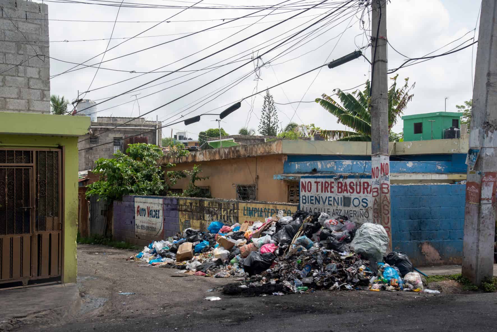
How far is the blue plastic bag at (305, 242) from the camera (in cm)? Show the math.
Edge pixels: (296, 238), (313, 245)
True span ≈ 36.1 cm
Span in pixels = √((313 − 296)² + (245 − 238)²) = 18 px
Focal length ≈ 450 px
Distance from the camera = focal length × true span ÷ span in pixels = 450 × 36.1 ÷ 18 = 902.5 cm
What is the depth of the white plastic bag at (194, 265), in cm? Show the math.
Edge pixels: (186, 265), (201, 265)
True span ≈ 33.8 cm
Span in pixels = 201 − 186 = 15 px
Distance from the camera = focal length × true span ÷ span in pixels = 450 × 33.8 ÷ 15 = 1014.0 cm
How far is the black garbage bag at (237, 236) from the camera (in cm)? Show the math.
Edge pixels: (229, 235), (244, 233)
True span ≈ 38.7 cm
Span in pixels = √((244 − 229)² + (235 − 233)²) = 15 px
Distance from the camera = focal length × true span ÷ span in pixels = 450 × 38.7 ÷ 15 = 1161.0 cm
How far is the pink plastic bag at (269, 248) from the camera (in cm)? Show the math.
Edge pixels: (259, 249), (277, 247)
True span ≈ 37.0 cm
Span in pixels = √((277 − 259)² + (249 − 247)²) = 18 px
Distance from the camera = focal length × true span ÷ span in pixels = 450 × 37.0 ÷ 18 = 925.0 cm
